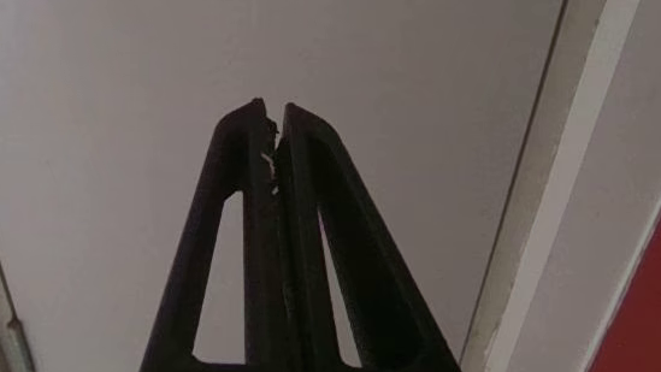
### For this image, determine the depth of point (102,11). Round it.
59 cm

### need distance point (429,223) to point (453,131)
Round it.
11 cm

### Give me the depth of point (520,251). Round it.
84 cm

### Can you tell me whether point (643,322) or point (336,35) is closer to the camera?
point (336,35)

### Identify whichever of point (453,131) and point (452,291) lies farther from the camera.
point (452,291)

